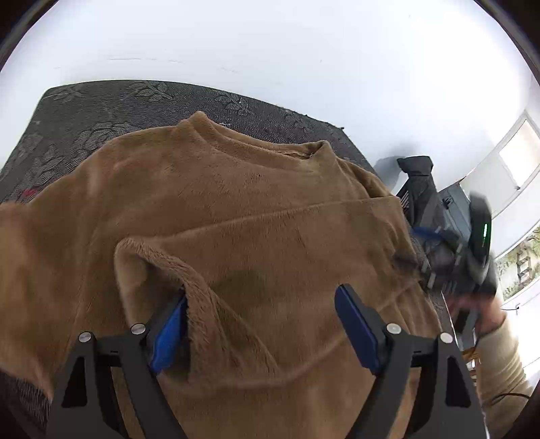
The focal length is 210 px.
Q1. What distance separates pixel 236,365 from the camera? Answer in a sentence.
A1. The camera's distance to pixel 236,365 comes out to 10.2 centimeters.

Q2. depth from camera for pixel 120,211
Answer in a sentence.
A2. Judging by eye, pixel 120,211 is 12.3 centimeters from the camera.

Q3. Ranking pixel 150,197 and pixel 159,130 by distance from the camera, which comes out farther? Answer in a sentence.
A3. Between pixel 150,197 and pixel 159,130, the object deeper in the scene is pixel 159,130.

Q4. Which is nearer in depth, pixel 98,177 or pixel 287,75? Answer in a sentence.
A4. Of the two, pixel 98,177 and pixel 287,75, the one nearest the camera is pixel 98,177.

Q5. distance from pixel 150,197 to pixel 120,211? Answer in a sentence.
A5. Pixel 120,211 lies at a distance from pixel 150,197 of about 2.7 centimeters.

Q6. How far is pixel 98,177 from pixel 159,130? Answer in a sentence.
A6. A string stretched from pixel 98,177 to pixel 159,130 would measure 7.9 centimeters.

